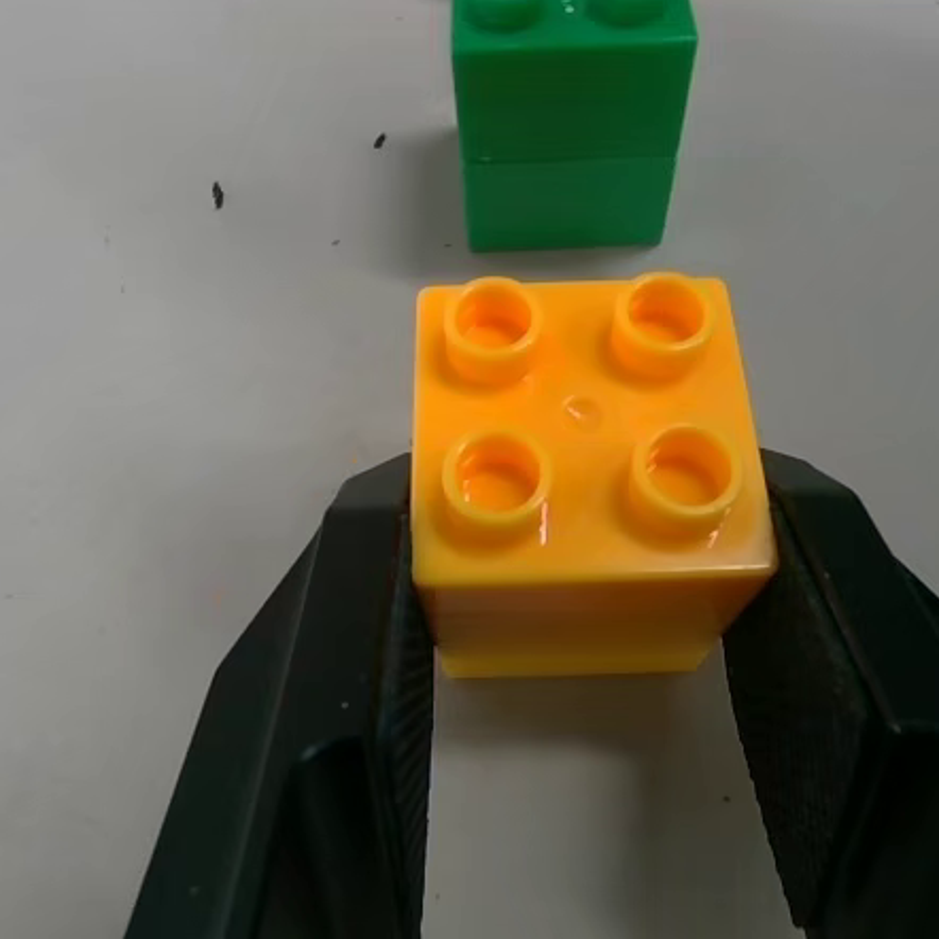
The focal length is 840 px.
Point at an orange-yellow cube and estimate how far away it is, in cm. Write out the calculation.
Location: (593, 519)
Edges: (414, 479), (762, 470)
Apparent size = √((762 - 414)² + (479 - 470)²) = 348 px
True size ≈ 3.2 cm
Depth = focal length × true size / apparent size = 840 × 3.2 / 348 = 7.7 cm
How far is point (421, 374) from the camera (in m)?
0.09
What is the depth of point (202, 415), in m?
0.12
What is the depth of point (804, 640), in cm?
7.0
